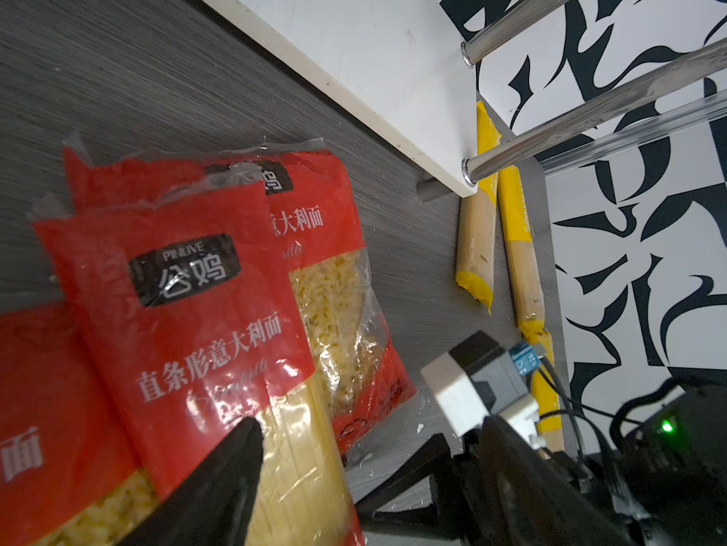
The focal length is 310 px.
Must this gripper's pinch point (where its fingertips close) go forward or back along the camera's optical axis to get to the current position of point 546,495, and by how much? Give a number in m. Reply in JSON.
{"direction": "back", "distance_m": 0.032}

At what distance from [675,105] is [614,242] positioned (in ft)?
0.938

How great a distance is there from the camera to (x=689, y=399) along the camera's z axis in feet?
0.477

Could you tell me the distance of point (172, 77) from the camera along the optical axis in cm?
20.3

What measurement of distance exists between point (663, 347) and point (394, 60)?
74.1 cm

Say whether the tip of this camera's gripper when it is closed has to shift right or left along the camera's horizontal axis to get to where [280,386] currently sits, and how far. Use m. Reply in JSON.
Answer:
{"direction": "left", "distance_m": 0.044}

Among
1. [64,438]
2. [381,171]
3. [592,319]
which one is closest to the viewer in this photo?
[64,438]

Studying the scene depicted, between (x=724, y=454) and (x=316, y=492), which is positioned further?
(x=316, y=492)

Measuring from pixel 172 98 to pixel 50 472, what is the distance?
0.197 m

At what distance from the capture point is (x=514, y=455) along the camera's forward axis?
0.075m

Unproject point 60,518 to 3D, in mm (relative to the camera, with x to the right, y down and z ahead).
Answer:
(-113, 85, 119)

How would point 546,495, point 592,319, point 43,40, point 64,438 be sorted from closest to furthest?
1. point 546,495
2. point 64,438
3. point 43,40
4. point 592,319

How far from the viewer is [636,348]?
0.636 metres

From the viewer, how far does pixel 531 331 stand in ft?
1.686

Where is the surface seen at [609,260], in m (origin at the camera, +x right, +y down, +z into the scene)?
(0.569, -0.028, 0.692)

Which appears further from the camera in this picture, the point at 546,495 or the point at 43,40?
the point at 43,40

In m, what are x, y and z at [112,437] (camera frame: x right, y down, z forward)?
(-0.107, 0.066, 0.135)

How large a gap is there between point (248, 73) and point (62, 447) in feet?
0.801

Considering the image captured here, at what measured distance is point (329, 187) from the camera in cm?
21.8

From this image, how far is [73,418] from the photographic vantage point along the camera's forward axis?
128mm

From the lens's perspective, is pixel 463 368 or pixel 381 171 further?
pixel 381 171

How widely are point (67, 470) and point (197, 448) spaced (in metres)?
0.044

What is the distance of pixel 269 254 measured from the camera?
6.38 inches

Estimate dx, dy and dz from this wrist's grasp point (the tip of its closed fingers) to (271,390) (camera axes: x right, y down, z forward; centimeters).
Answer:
(-4.8, 0.8, 6.2)

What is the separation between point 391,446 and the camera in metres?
0.293

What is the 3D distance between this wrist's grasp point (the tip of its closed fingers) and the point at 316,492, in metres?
0.113

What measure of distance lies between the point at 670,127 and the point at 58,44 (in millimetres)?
974
